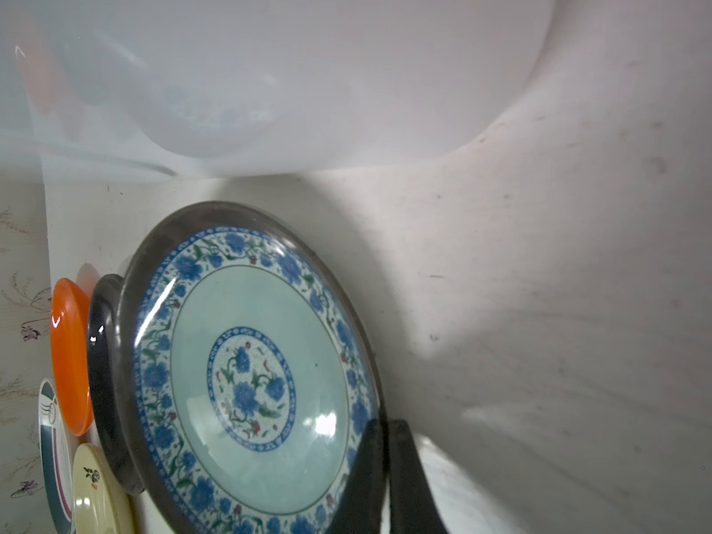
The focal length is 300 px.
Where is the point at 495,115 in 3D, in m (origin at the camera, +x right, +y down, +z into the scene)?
(0.038, -0.038, 0.077)

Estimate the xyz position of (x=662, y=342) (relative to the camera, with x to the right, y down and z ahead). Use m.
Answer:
(0.068, 0.016, 0.061)

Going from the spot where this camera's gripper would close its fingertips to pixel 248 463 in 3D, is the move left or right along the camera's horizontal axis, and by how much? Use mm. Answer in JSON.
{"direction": "left", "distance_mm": 56}

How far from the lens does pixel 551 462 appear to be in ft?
0.254

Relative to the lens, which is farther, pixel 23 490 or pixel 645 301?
pixel 23 490

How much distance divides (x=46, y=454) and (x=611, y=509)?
0.661 metres

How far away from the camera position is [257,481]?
0.445 ft

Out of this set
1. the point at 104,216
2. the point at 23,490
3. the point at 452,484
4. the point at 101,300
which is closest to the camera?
the point at 452,484

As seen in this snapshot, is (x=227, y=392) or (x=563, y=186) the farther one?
(x=227, y=392)

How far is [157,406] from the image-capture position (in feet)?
0.522

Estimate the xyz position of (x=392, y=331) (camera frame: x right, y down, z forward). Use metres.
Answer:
(0.014, 0.021, 0.106)

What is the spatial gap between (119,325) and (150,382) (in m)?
0.031

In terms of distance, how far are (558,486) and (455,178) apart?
0.274ft

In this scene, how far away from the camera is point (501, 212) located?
79mm

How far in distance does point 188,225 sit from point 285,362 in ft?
0.230

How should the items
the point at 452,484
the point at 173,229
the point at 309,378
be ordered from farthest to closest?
the point at 173,229, the point at 309,378, the point at 452,484

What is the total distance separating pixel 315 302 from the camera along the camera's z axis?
111 millimetres

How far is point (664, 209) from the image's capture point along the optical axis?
59mm

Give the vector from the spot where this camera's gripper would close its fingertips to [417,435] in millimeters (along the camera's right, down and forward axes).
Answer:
(13, 5, 8)

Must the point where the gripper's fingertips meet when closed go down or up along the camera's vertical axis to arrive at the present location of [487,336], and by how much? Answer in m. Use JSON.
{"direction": "up", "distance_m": 0.031}

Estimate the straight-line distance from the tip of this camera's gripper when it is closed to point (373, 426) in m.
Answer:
0.009

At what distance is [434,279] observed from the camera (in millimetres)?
93

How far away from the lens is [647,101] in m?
0.059

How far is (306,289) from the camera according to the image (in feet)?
0.369

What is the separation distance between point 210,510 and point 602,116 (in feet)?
0.650

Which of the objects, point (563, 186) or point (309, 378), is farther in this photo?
point (309, 378)

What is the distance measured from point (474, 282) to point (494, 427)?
4.1 centimetres
